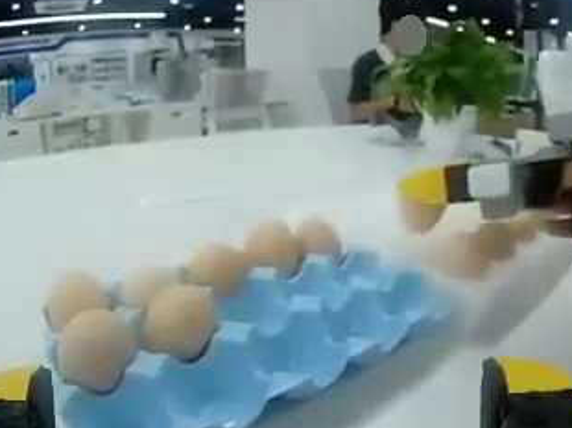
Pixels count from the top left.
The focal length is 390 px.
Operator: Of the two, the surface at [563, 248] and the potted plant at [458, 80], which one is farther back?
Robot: The potted plant at [458, 80].
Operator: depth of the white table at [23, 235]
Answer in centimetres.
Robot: 40.1 centimetres.
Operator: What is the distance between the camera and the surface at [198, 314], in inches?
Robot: 7.8 inches.
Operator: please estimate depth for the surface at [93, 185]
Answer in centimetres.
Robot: 62.2 centimetres.
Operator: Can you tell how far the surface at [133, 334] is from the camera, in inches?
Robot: 7.2 inches.
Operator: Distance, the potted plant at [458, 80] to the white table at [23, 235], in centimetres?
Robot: 87.9 centimetres.
